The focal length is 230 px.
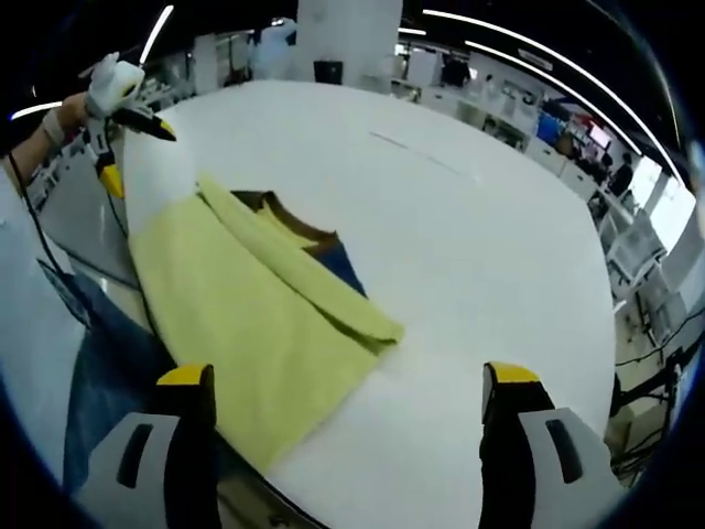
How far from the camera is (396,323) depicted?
0.207 meters

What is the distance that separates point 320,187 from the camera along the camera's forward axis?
34.2 centimetres

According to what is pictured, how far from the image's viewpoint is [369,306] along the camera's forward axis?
214 mm

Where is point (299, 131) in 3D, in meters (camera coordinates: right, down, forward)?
(-0.121, -0.335, 0.506)

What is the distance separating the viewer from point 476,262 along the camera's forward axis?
0.272 m

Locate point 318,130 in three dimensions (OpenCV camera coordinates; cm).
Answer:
(-7.3, -34.1, 51.6)

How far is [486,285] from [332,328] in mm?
192

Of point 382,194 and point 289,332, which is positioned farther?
point 382,194

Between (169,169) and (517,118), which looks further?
(517,118)

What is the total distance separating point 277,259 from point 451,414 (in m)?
0.229

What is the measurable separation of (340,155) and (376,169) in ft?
0.262

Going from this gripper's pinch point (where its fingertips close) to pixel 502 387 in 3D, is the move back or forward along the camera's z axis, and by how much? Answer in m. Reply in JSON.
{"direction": "back", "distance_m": 0.057}

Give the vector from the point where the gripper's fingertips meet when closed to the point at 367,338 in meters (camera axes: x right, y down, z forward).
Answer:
(0.006, 0.008, 0.069)

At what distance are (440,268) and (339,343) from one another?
5.85 inches

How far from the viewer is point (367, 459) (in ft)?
0.437

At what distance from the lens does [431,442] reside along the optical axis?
14.2 cm

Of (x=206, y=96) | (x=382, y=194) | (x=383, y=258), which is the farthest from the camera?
(x=206, y=96)

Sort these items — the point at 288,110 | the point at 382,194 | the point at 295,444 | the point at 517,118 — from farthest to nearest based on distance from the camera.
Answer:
the point at 517,118 → the point at 288,110 → the point at 382,194 → the point at 295,444

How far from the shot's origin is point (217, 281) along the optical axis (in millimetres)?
215

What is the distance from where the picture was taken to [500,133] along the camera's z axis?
2.965 meters

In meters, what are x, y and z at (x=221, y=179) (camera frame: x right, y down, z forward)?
(-0.222, -0.153, 0.350)

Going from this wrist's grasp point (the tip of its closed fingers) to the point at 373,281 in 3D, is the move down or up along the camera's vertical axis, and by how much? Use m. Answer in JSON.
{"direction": "up", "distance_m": 0.039}

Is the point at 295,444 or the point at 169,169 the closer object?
the point at 295,444

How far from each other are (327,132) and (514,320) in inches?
21.45

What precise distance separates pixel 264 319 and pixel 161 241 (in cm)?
19.9

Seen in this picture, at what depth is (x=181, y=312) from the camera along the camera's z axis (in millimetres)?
186

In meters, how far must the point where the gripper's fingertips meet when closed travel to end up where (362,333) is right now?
0.066
